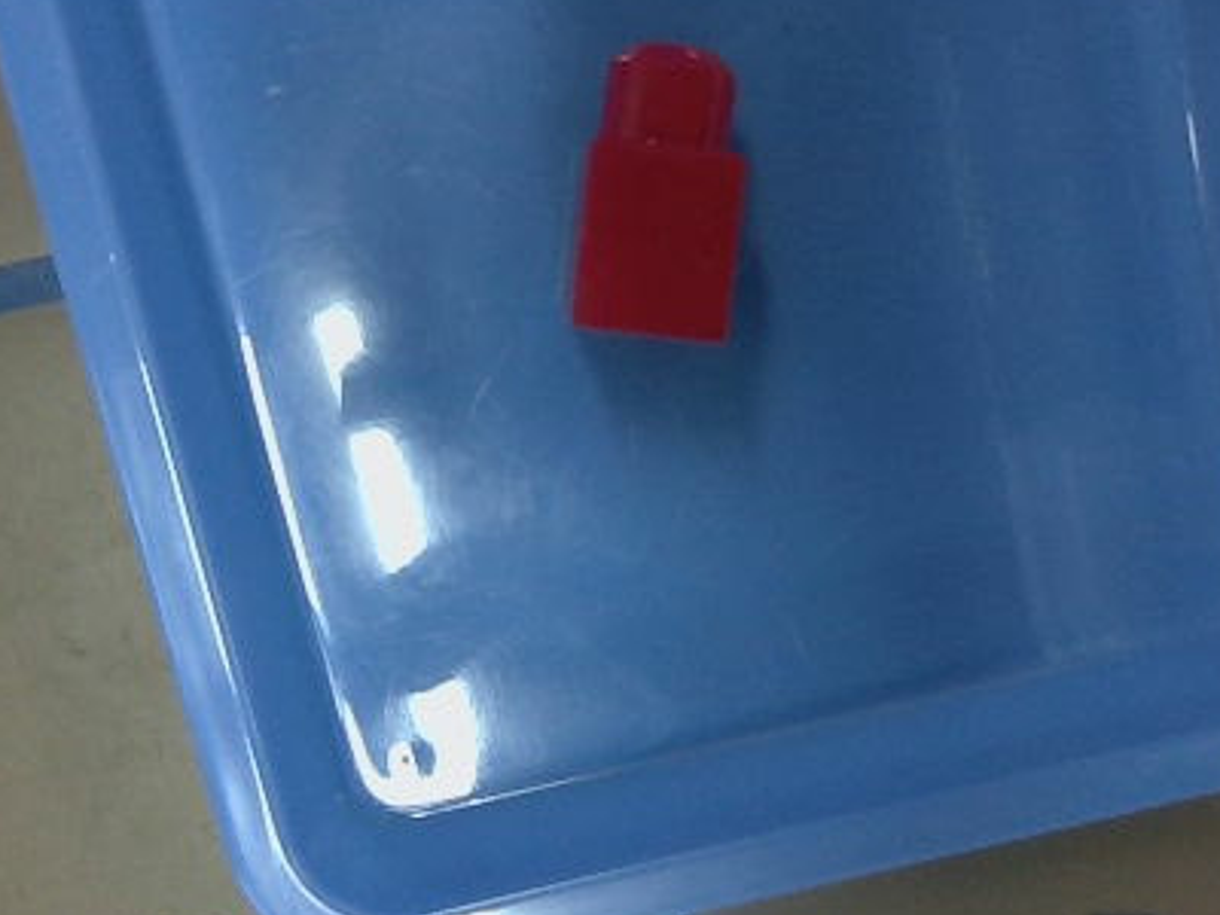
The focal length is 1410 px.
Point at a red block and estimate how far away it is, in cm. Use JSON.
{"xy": [663, 172], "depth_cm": 27.4}
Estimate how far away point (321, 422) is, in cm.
31.1
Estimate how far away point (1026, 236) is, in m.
0.311
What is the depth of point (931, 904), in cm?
33.9
